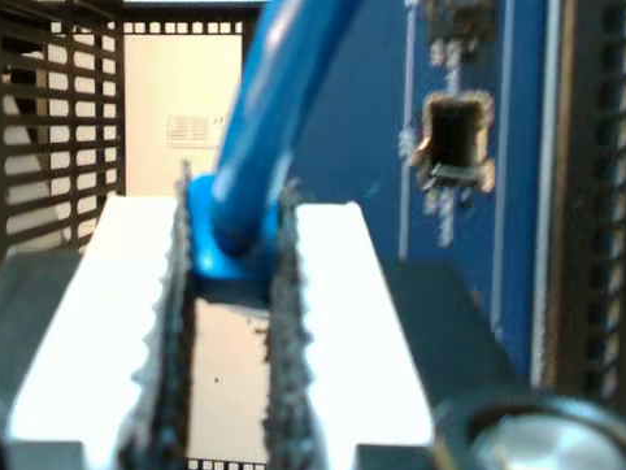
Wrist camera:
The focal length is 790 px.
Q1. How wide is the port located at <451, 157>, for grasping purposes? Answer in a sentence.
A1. The port located at <451, 157> is roughly 1.1 centimetres across.

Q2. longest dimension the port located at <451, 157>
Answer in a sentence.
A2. End to end, the port located at <451, 157> spans about 1.5 centimetres.

